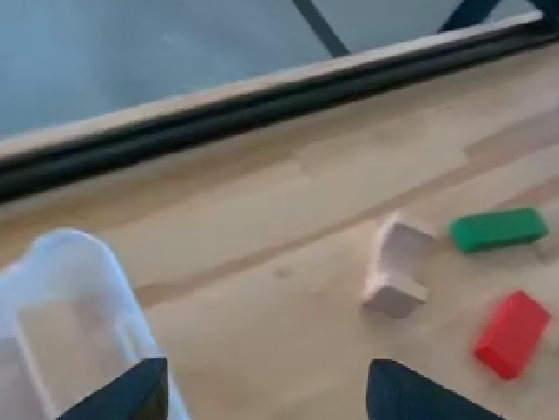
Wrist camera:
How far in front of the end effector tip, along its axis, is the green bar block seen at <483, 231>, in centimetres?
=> Something like 30.6 centimetres.
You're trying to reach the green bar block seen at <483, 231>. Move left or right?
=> Right.
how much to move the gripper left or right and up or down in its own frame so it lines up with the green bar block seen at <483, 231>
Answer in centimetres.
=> It's 17.8 centimetres right and 4.5 centimetres down.
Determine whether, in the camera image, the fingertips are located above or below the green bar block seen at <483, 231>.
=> The fingertips appear below the green bar block seen at <483, 231> in the camera image.
